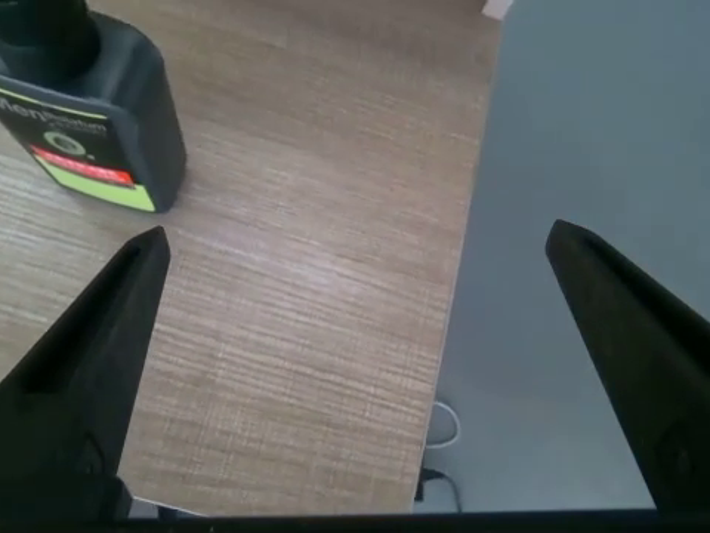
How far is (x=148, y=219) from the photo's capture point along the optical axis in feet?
0.797

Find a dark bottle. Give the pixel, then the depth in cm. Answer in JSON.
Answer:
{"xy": [68, 111], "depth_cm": 15.7}

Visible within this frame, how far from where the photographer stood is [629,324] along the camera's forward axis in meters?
0.092

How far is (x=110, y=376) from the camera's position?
0.265 ft

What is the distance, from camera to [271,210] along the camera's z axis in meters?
0.262

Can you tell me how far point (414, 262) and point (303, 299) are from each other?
0.067 metres

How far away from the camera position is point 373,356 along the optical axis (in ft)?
0.836

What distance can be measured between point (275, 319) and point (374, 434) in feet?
0.252

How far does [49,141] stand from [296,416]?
163 millimetres

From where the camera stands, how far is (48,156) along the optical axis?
0.631ft

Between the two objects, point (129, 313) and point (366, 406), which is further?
point (366, 406)

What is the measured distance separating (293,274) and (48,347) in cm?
18.1

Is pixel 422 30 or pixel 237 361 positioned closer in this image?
pixel 237 361

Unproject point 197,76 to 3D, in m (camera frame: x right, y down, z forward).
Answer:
(-0.093, -0.112, 0.276)

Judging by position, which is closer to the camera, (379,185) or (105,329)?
(105,329)

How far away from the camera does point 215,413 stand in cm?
22.6

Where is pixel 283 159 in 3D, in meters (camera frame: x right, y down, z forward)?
(-0.041, -0.061, 0.273)

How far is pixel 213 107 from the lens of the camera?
0.272 metres
